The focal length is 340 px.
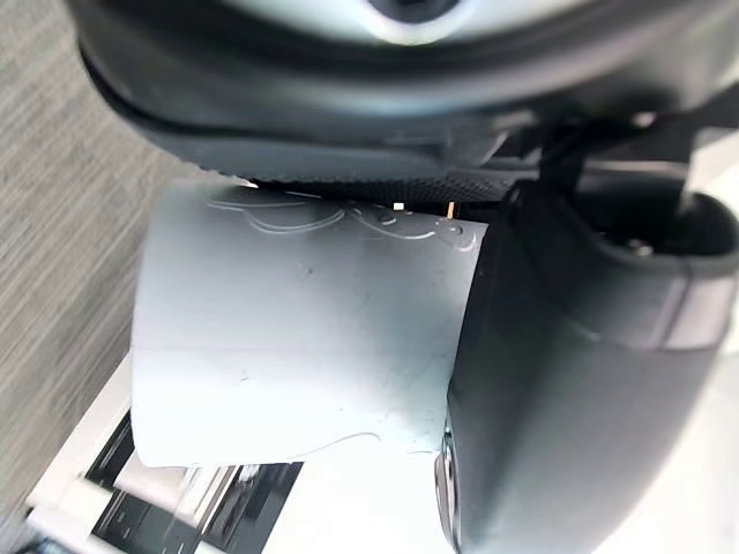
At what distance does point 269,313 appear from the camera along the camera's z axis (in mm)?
72

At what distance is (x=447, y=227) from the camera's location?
0.292 ft

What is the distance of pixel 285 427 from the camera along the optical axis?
0.08m

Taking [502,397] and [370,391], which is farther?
[370,391]

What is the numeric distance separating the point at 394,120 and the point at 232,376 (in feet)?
0.19

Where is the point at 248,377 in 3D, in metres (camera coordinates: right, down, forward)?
(-0.028, 0.017, 0.072)

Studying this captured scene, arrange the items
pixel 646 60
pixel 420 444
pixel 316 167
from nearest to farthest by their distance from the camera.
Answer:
pixel 646 60 → pixel 316 167 → pixel 420 444

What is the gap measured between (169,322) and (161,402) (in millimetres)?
17

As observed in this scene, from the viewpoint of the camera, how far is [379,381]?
3.06 inches

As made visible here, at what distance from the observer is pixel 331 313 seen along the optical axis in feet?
0.25

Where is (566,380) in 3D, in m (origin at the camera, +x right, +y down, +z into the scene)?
(0.024, 0.011, 0.045)

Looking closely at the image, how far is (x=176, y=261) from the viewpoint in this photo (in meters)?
0.07

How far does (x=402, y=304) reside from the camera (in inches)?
3.10

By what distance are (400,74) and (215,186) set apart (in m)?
0.06

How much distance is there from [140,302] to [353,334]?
4.3cm

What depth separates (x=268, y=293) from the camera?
72mm

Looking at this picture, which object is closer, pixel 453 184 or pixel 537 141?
pixel 537 141

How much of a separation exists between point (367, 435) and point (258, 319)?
3.8 centimetres

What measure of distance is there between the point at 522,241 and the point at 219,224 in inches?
2.49

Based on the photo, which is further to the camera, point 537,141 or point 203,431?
point 203,431

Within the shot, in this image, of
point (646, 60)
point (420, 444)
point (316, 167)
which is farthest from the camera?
point (420, 444)

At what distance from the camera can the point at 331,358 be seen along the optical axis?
0.07m

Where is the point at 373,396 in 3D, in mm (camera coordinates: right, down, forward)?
(-2, 23, 78)
